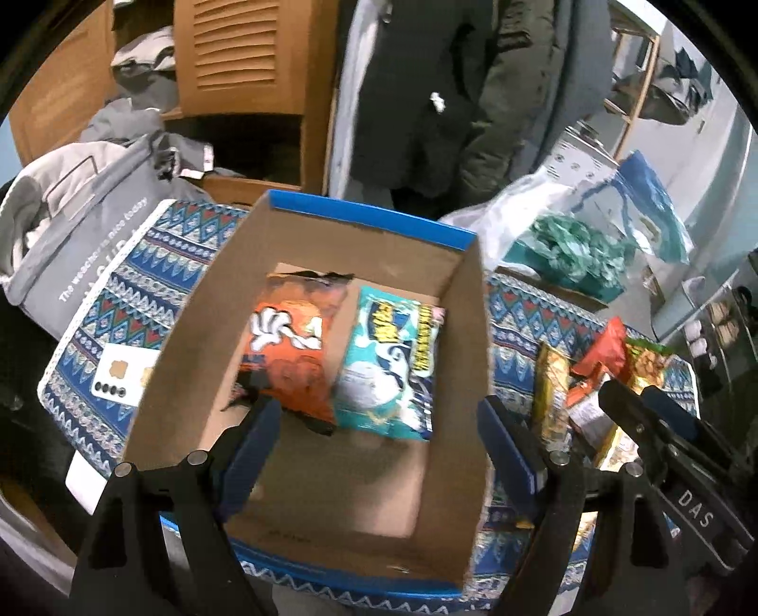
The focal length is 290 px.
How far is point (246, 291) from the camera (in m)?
0.281
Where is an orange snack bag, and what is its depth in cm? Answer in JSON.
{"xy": [290, 321], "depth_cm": 24.0}
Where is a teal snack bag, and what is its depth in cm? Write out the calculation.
Location: (385, 381)
Edges: (345, 354), (433, 373)
Apparent size = √((433 - 345)² + (373 - 354)²) = 90 px
Actual size ≈ 8.7 cm
Distance from the camera = focal length · actual size / apparent size = 290 · 8.7 / 90 = 28.0 cm
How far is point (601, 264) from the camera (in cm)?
42.1
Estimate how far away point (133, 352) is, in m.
0.260
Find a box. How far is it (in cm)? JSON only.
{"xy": [388, 514], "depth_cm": 21.9}
